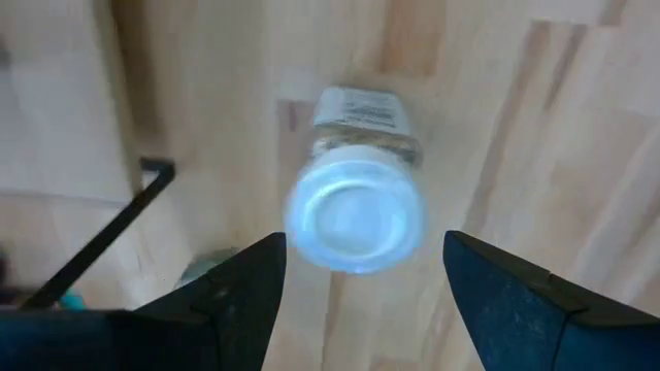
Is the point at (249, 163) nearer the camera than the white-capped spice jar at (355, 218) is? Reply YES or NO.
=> NO.
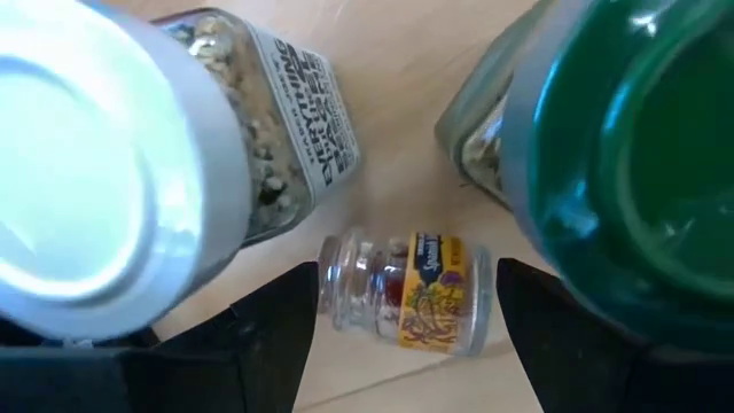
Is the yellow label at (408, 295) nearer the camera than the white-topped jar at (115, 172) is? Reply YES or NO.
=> NO.
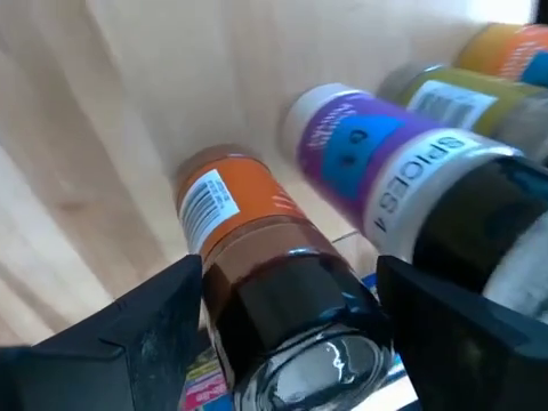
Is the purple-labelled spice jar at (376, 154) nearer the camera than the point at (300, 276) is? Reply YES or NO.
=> NO.
